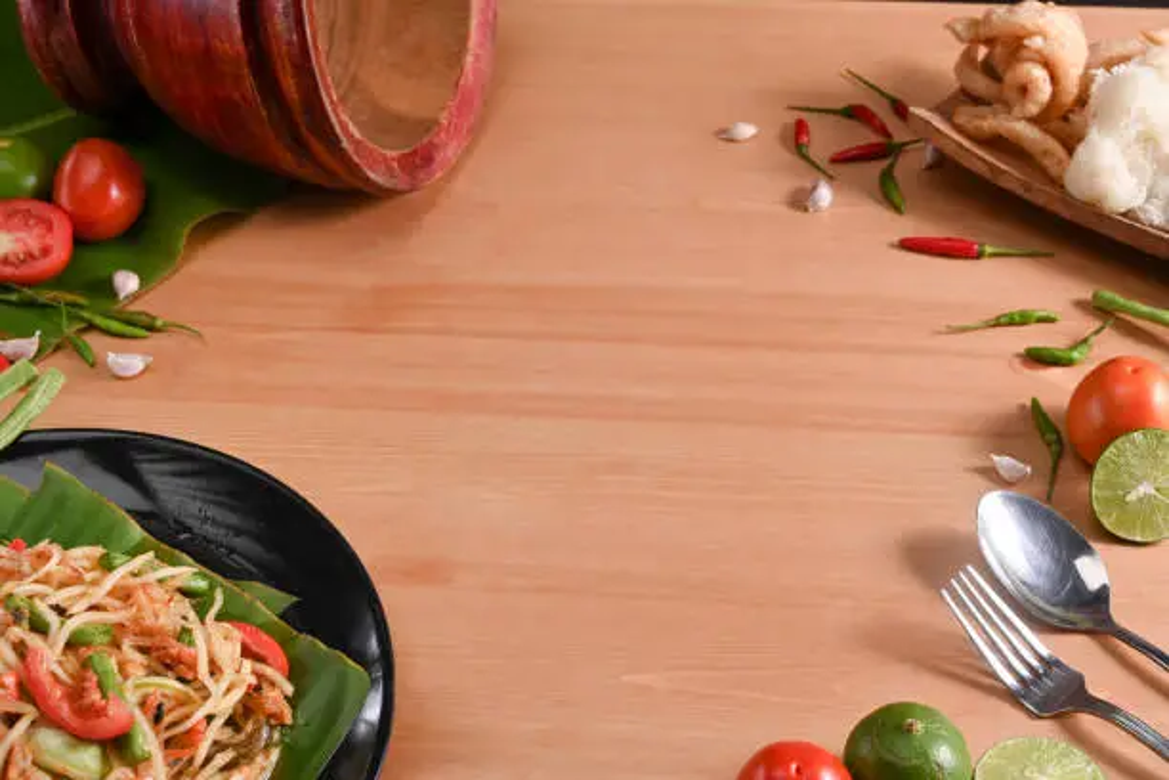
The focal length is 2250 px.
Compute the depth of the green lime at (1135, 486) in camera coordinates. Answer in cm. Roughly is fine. 90 cm
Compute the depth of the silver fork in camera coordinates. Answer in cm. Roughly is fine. 85 cm
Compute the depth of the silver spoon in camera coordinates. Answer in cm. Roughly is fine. 88 cm
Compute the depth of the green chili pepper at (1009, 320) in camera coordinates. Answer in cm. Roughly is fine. 102 cm
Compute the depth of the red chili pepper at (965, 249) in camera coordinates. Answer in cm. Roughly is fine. 106 cm
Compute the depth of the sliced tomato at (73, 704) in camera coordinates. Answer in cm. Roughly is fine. 78 cm
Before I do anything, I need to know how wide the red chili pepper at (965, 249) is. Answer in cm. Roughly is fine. 1 cm
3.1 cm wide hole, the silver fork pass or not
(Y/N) Y
